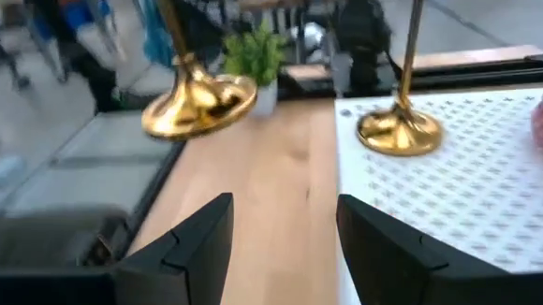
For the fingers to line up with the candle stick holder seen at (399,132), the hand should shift 9.8 cm to the right.
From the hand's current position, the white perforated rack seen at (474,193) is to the right.
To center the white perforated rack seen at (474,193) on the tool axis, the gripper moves 12.1 cm to the right and 3.1 cm down.
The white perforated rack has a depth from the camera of 18.4 cm.
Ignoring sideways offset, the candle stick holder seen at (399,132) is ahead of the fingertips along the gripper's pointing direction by 13.1 cm.
